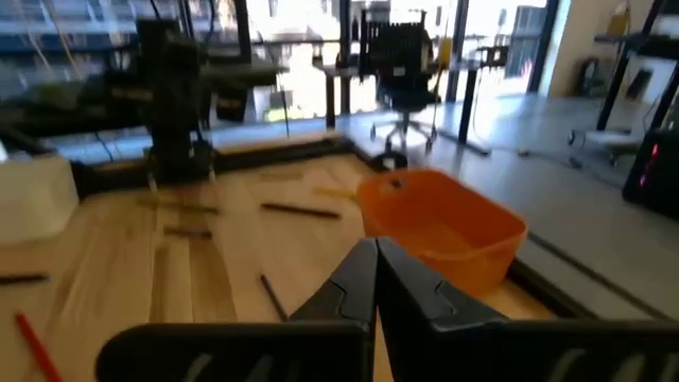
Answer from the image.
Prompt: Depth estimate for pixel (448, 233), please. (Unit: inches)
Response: 19.8 in

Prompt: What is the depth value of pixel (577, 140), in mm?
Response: 3505 mm

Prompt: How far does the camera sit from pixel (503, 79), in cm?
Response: 479.1 cm

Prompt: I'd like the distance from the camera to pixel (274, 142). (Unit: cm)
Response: 83.6 cm

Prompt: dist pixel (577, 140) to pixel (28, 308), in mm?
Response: 4203 mm

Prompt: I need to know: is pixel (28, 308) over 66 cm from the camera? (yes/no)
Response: no

